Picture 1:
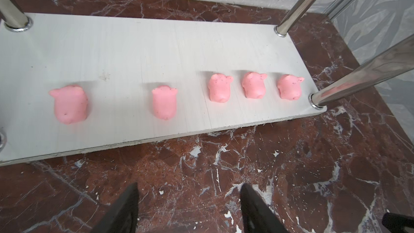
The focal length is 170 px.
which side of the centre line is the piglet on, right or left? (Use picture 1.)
Left

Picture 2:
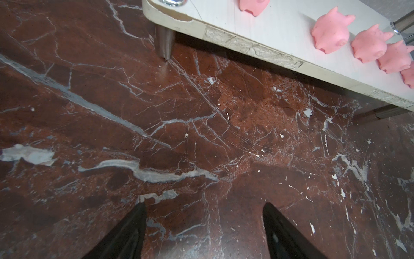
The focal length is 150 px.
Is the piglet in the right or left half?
Right

